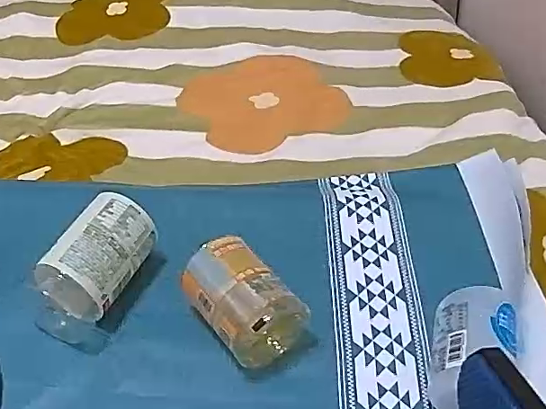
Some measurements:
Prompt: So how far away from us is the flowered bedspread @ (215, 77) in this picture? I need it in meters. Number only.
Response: 0.994

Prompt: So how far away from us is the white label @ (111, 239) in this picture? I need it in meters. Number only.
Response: 0.401

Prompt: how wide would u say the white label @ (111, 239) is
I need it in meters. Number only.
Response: 0.060

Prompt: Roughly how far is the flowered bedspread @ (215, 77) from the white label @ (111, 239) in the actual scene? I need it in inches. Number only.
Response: 25.4

